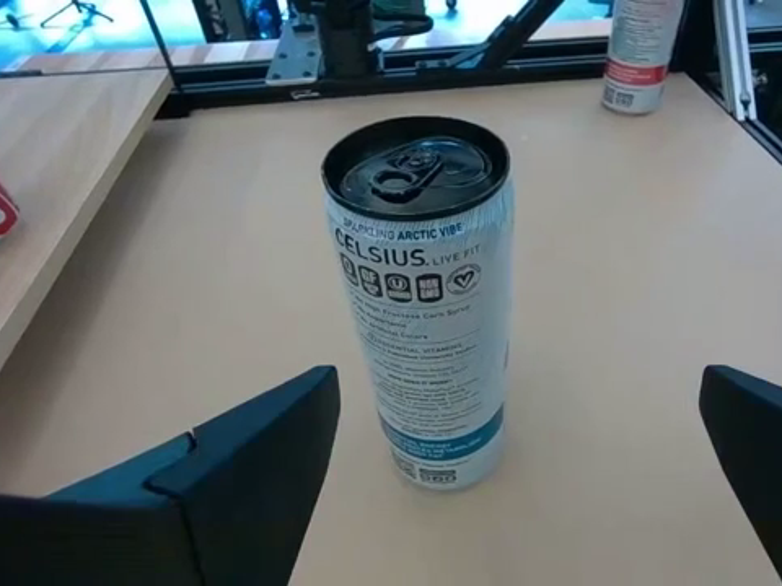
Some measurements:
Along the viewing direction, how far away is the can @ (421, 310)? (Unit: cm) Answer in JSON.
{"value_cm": 15.2}

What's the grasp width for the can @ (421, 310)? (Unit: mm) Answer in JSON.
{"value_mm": 49}

